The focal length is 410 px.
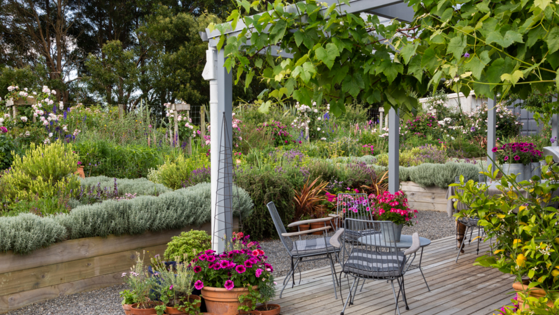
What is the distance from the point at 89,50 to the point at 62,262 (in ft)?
55.9

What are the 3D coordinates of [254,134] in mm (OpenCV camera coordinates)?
(-493, -464, 8113)

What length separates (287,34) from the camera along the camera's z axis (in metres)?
2.12

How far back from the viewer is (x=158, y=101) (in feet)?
54.3

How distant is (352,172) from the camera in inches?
264

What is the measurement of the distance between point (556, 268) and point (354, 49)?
1.28m

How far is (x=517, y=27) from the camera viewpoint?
145cm

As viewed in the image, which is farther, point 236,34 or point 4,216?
point 4,216

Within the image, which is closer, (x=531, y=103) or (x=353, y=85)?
(x=353, y=85)

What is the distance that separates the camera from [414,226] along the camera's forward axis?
607 cm

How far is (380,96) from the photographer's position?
2033 millimetres

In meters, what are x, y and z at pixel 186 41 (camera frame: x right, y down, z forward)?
(-3.66, -4.58, 16.19)

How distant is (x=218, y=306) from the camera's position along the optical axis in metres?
2.79

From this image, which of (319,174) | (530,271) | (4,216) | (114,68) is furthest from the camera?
(114,68)

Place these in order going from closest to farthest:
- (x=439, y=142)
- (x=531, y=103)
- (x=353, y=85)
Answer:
(x=353, y=85), (x=531, y=103), (x=439, y=142)

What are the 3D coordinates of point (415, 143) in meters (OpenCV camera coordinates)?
(3.52, -0.37, 10.56)

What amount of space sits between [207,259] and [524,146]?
152 inches

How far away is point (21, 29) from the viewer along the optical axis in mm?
15878

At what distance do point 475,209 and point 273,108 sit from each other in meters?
8.17

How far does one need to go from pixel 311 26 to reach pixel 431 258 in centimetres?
314

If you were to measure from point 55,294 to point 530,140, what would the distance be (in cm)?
1014

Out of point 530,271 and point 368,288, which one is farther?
point 368,288

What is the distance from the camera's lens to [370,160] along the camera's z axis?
8140 millimetres
